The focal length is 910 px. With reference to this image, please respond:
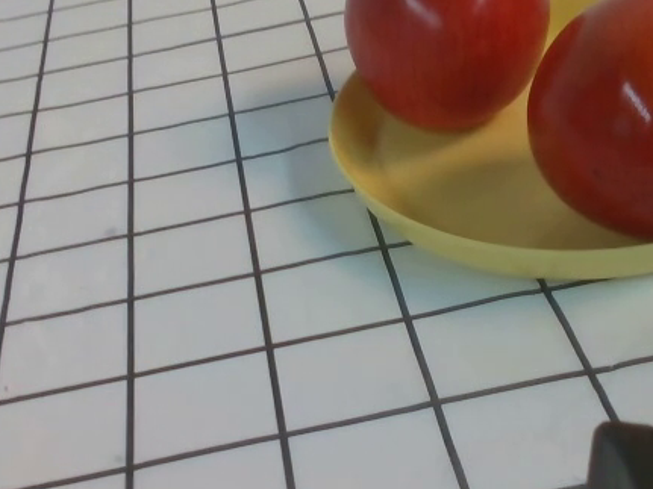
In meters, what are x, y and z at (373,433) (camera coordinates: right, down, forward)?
(0.014, 0.056, 0.268)

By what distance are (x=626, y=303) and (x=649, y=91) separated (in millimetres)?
67

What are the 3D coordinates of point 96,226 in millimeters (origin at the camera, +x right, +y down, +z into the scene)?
(-93, -7, 369)

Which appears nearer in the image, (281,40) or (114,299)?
(114,299)

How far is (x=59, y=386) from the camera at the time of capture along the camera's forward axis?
30.2cm

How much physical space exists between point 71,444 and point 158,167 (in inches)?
5.87

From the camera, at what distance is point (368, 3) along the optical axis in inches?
13.96

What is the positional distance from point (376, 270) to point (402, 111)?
3.03 inches

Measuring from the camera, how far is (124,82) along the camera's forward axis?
460 millimetres

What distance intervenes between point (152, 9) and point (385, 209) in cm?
26.1

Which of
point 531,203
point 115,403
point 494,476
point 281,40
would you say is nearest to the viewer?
point 494,476

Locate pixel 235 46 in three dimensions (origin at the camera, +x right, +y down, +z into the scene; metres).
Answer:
(-0.046, -0.101, 0.472)

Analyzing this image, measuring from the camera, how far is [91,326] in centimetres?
32.3

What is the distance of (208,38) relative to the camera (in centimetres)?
48.3

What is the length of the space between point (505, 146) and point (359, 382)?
130mm

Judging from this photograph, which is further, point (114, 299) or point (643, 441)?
point (114, 299)

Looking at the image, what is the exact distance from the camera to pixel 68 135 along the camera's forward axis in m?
0.427

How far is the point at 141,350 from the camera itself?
309 mm

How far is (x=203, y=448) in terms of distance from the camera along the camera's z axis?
27.3 centimetres

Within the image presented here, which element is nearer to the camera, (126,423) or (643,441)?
(643,441)

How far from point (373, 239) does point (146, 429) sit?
0.358ft

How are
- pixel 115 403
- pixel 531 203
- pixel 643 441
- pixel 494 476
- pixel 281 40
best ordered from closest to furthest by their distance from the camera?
1. pixel 643 441
2. pixel 494 476
3. pixel 115 403
4. pixel 531 203
5. pixel 281 40

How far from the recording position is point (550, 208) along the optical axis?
1.087 feet
